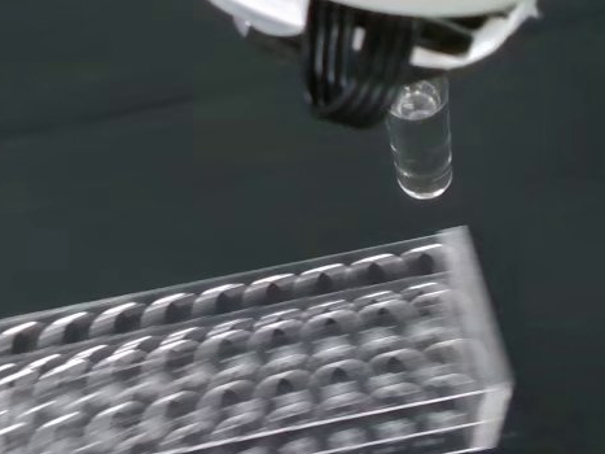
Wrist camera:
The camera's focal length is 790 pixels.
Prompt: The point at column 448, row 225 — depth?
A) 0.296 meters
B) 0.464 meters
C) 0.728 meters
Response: B

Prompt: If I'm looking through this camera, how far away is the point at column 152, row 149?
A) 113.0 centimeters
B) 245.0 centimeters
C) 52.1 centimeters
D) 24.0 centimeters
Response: C

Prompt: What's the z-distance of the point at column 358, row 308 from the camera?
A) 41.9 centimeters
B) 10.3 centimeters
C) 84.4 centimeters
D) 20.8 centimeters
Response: A

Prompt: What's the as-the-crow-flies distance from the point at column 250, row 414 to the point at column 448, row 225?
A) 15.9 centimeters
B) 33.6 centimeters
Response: A

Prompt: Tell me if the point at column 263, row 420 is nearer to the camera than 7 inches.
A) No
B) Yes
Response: A

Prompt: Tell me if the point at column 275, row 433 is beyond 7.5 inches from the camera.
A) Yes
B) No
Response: A

